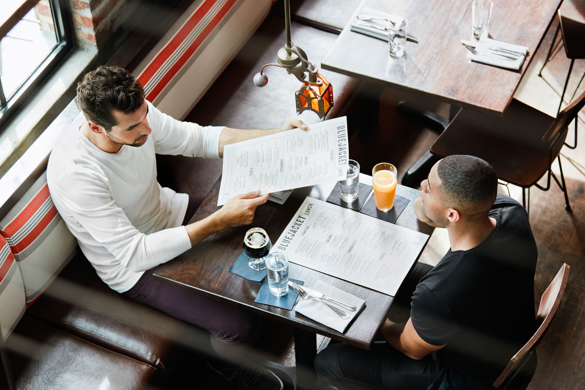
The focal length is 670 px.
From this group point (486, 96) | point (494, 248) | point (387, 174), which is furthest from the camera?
point (486, 96)

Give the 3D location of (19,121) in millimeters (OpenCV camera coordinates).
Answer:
(-1088, -294, 2677)

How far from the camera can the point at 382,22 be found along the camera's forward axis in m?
3.05

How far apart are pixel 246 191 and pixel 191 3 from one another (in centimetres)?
121

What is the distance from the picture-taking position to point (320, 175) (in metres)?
2.25

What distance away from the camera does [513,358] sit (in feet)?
6.28

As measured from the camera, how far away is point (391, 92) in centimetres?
396

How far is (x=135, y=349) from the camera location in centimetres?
241

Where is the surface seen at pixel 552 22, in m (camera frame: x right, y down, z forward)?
(1.62, -1.07, 4.20)

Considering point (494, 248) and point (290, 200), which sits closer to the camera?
point (494, 248)

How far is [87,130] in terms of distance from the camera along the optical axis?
2.33m

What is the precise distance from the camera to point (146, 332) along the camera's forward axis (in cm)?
246

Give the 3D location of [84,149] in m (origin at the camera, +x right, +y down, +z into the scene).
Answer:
(-0.71, -0.15, 2.29)

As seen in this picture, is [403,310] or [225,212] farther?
[403,310]

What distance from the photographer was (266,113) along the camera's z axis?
10.4 feet

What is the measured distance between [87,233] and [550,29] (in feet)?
10.3

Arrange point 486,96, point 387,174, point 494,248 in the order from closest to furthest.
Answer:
point 494,248
point 387,174
point 486,96

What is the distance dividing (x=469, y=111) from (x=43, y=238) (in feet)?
6.58

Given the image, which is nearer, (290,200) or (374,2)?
(290,200)

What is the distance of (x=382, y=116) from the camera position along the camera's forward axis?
3.83 meters

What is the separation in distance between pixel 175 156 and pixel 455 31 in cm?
137

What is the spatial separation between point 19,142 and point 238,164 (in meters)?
0.90

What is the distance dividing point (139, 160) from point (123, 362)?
0.72 m
